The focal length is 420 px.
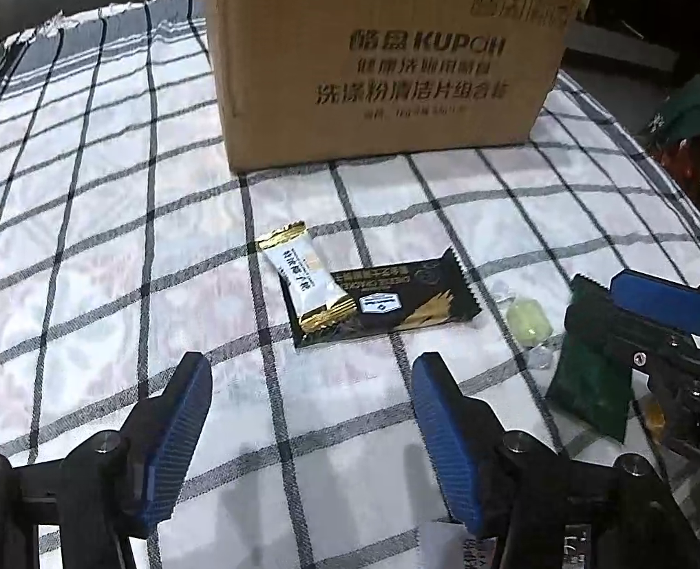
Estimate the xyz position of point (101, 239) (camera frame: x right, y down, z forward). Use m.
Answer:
(-0.140, -0.024, 0.209)

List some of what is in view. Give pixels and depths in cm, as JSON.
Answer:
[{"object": "checked cloth", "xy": [55, 224], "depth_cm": 21.1}]

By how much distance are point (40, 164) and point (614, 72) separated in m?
3.34

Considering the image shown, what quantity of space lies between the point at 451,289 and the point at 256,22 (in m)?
0.16

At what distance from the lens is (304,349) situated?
18.9cm

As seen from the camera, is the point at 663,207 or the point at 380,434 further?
the point at 663,207

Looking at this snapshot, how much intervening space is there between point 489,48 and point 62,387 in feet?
0.97

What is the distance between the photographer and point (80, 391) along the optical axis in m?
0.16

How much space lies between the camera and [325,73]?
0.20m

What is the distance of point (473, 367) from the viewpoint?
0.636ft

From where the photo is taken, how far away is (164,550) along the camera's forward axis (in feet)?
0.42

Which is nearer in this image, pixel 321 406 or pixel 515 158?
pixel 321 406

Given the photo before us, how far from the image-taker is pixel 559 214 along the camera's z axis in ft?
0.87

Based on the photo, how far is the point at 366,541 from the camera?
144 mm

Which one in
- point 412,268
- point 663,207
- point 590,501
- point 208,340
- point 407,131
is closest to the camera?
point 590,501

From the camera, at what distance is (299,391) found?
7.00 inches

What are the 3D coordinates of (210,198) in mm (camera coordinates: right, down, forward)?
(-81, -50, 235)

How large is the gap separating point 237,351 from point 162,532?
0.09 m
